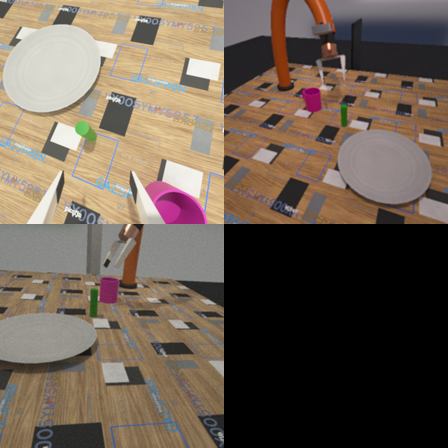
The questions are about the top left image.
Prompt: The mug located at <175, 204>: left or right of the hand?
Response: right

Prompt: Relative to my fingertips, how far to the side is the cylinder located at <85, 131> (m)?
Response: 0.019m to the left

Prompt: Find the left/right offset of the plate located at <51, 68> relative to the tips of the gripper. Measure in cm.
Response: 12.4cm to the left

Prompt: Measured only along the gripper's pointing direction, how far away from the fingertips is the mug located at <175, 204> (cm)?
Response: 6.9cm

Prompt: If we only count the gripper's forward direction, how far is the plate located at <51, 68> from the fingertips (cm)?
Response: 27.5cm

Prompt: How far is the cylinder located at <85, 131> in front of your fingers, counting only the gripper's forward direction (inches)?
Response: 3.4in

